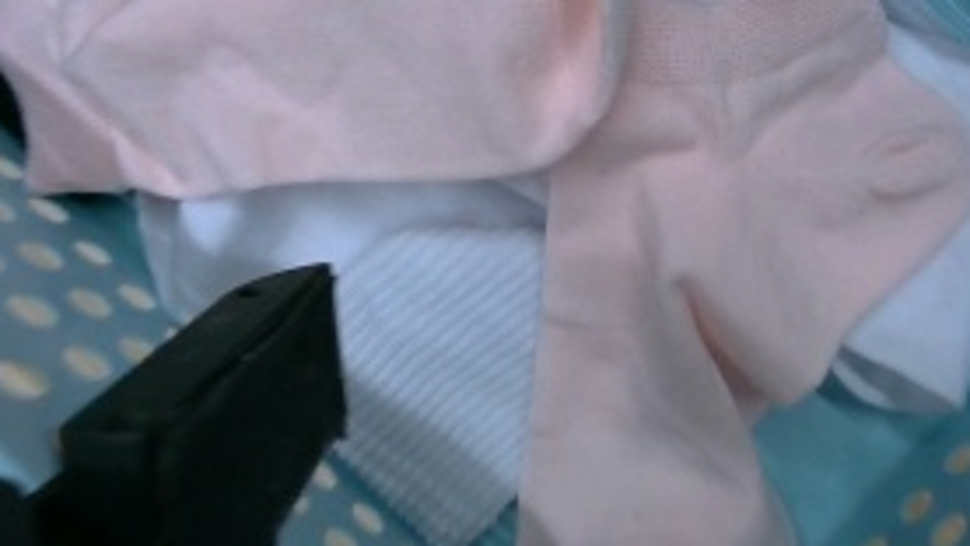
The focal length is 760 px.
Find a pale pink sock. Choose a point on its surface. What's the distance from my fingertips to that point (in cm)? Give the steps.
Where the fingertips would meet: at (661, 296), depth ~ 11.2 cm
Pale pink sock: at (765, 187), depth ~ 17.0 cm
Ahead = object depth - fingertip depth = 17.0 - 11.2 = 5.8 cm
Right of the fingertips ~ 2.8 cm
Down from the fingertips ~ -2.1 cm
Distance = sqrt(ahead**2 + right**2 + down**2) = sqrt(5.8**2 + 2.8**2 + (-2.1)**2) = 6.8 cm
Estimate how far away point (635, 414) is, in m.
0.177
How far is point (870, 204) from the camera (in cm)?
17.2
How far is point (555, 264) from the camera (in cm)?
17.3
